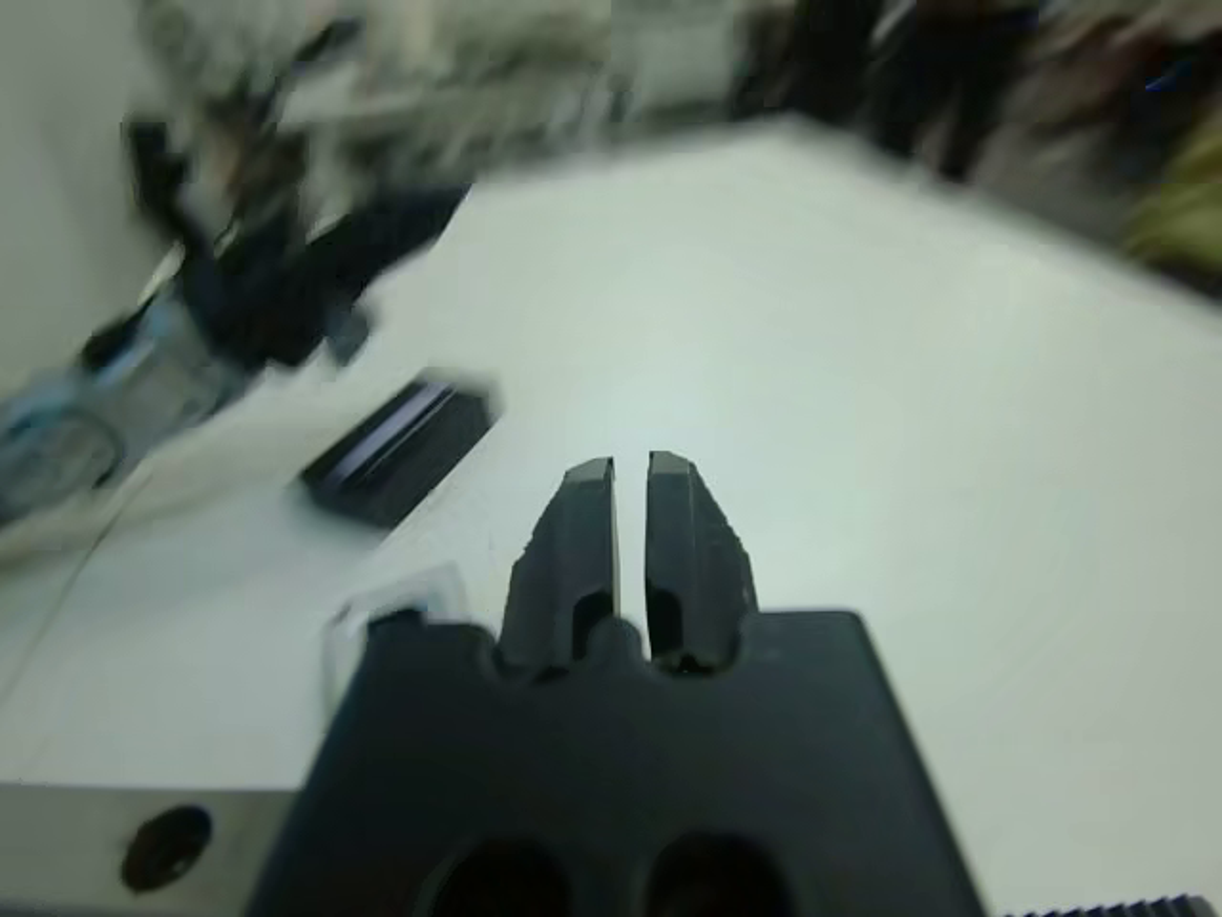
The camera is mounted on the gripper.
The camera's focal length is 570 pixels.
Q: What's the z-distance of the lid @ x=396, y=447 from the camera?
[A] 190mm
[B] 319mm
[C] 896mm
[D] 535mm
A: B
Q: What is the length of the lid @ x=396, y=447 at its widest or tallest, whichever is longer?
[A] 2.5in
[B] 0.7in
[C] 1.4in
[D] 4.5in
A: D
